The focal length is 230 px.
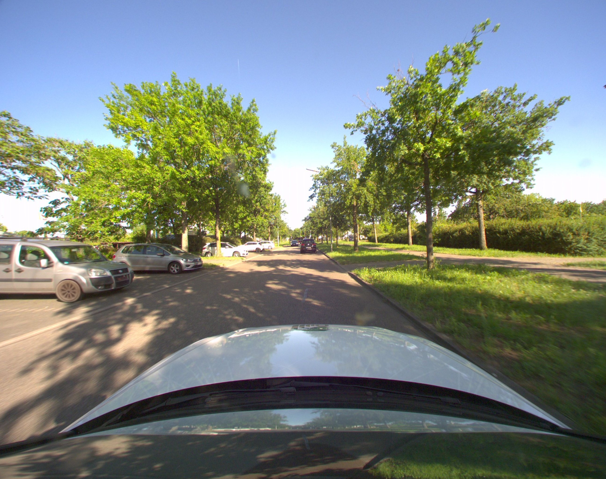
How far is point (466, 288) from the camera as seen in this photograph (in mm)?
5406

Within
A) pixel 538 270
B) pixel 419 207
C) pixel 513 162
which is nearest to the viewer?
pixel 513 162

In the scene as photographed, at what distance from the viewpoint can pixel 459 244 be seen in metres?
21.8

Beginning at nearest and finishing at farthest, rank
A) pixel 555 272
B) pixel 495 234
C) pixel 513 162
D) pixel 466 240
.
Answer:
pixel 513 162
pixel 555 272
pixel 495 234
pixel 466 240

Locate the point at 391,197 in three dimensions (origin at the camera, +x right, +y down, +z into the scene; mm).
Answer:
(7007, -3327, 18923)

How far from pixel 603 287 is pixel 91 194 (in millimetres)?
16604

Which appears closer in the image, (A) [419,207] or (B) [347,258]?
(B) [347,258]

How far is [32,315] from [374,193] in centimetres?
1986

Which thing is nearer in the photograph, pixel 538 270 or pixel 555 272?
pixel 555 272

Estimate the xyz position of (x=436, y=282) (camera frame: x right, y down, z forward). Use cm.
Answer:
(360, 121, 630)

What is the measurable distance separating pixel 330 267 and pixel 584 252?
46.2 ft

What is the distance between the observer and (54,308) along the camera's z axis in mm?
5774

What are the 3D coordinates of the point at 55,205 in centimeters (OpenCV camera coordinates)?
(-1596, -203, 1436)

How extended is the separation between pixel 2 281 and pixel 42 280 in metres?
1.13

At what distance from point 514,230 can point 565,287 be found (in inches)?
565

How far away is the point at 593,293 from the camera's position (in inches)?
181

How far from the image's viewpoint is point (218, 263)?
50.2 ft

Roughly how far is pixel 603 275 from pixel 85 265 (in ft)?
48.4

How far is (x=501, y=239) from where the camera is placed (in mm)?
16381

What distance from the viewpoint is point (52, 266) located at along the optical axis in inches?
253

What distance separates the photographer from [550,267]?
26.2 ft

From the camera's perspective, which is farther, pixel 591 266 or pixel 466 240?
pixel 466 240

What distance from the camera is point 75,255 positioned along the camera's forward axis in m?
7.94
